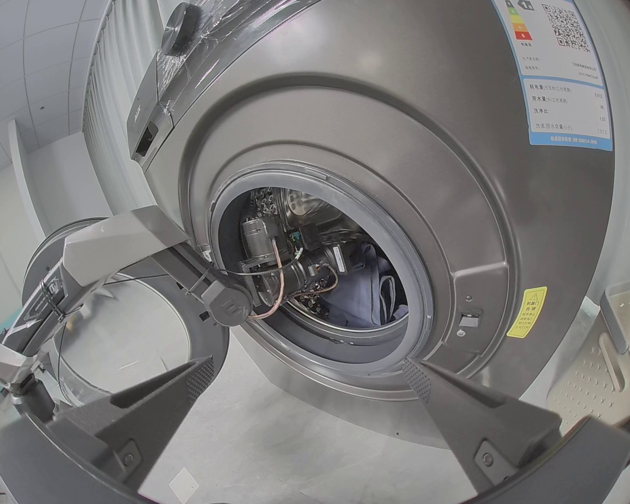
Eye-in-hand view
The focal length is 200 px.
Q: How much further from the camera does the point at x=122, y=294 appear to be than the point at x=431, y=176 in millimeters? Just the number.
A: 138
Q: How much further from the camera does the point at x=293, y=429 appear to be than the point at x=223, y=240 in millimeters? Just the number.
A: 167
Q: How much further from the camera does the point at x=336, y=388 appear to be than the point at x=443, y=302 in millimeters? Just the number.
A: 185
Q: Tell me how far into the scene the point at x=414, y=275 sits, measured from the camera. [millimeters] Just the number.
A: 155
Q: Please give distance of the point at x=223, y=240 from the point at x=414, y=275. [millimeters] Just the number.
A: 264
